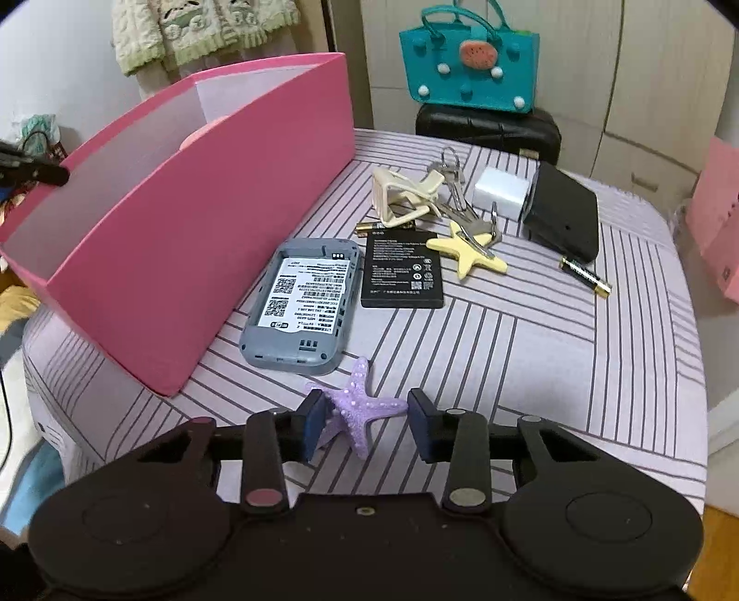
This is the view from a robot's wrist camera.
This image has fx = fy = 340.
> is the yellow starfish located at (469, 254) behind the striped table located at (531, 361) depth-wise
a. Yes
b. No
a.
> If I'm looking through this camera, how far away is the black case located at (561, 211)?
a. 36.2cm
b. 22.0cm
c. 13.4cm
b.
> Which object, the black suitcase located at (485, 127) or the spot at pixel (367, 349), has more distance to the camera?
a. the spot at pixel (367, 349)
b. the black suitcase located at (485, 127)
b.
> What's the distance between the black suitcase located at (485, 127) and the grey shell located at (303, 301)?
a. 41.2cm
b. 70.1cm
b.
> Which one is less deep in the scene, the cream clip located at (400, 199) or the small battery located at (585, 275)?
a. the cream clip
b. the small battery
b.
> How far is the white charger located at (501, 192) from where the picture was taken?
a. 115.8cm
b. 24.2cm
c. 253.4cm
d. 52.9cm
b.
